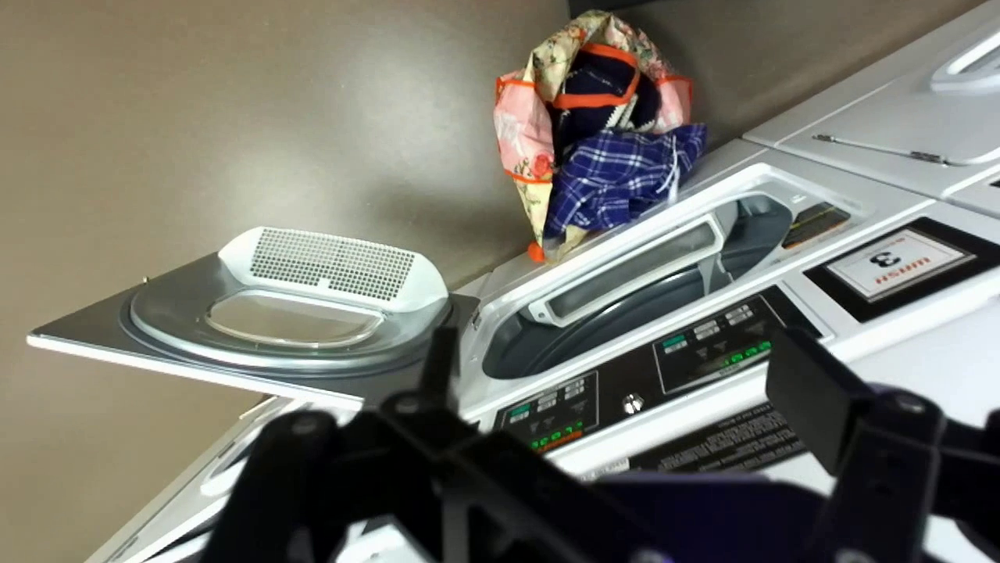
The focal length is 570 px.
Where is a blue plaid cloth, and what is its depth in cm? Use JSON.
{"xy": [623, 169], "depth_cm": 113.2}
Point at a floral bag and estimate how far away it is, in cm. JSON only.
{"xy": [529, 87], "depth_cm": 114.5}
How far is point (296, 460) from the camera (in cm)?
9.8
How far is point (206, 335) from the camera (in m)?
0.860
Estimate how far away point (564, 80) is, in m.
1.138
